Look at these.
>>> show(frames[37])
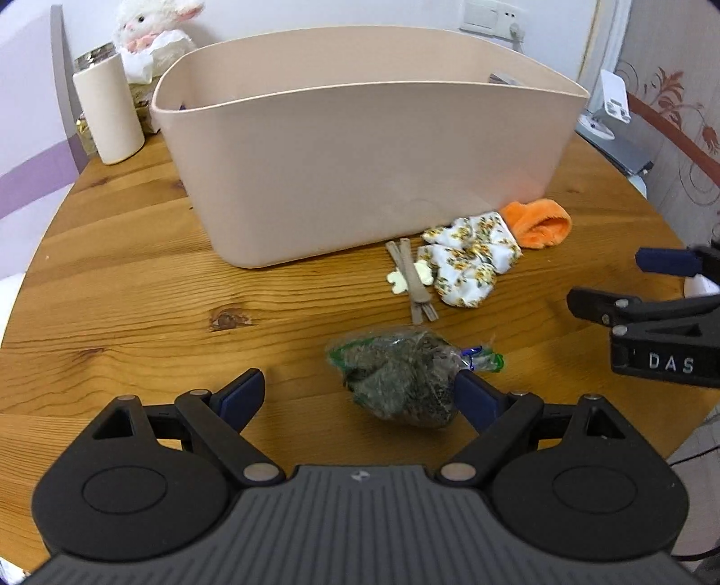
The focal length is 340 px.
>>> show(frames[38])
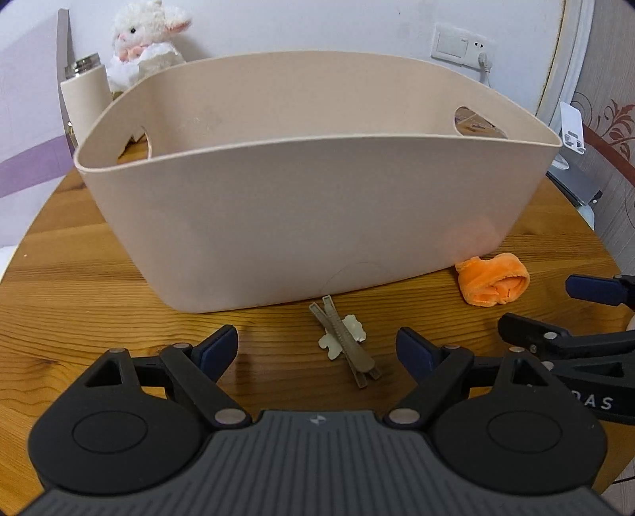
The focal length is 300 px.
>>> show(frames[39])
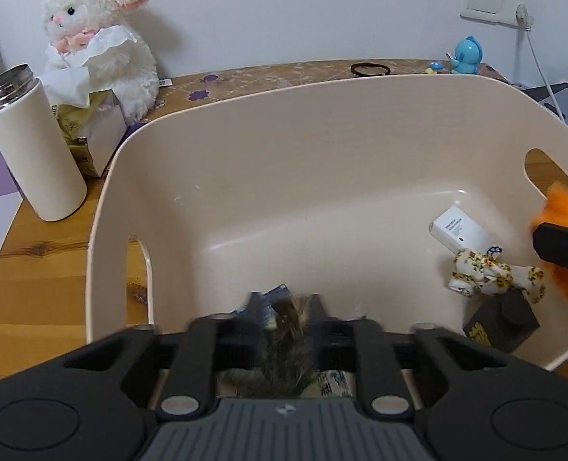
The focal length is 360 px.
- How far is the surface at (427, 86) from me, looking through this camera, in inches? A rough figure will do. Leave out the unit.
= 9
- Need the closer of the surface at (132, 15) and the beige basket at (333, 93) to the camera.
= beige basket at (333, 93)
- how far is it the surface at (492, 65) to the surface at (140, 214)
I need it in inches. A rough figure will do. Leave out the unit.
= 27
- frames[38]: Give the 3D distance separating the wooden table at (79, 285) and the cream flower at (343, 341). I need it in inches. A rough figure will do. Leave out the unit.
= 8
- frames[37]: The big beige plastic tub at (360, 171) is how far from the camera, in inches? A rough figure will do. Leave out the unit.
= 6
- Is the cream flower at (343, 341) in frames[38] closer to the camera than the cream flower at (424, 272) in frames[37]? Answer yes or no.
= Yes.
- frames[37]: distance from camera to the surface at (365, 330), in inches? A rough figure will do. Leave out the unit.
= 7
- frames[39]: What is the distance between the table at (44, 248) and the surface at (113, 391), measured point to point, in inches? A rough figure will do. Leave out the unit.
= 12
